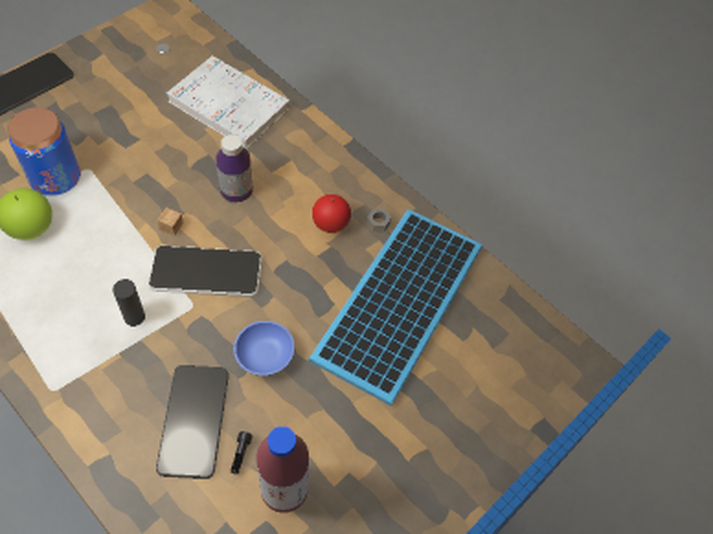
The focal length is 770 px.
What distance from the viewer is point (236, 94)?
1312mm

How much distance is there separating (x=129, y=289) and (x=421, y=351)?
1.335ft

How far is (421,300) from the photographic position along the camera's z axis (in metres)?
1.12

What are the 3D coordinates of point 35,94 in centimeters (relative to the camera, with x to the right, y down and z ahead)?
(-54.0, -29.1, 130.2)

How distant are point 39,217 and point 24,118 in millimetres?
146

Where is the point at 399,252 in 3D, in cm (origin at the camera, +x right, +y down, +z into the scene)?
(6.6, -2.2, 117.0)

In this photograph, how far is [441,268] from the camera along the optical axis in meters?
1.16

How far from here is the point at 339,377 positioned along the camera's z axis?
3.498 ft

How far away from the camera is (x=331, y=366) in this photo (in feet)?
3.49

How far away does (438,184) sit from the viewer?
92.89 inches

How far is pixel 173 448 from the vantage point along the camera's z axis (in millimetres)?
996

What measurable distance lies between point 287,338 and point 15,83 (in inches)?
26.59

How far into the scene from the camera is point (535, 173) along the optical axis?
2.41 metres

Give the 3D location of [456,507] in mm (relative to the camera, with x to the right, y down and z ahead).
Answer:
(127, 305, 987)

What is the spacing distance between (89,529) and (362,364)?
1040mm

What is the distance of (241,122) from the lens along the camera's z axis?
128.0 cm

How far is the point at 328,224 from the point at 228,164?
17.2 centimetres
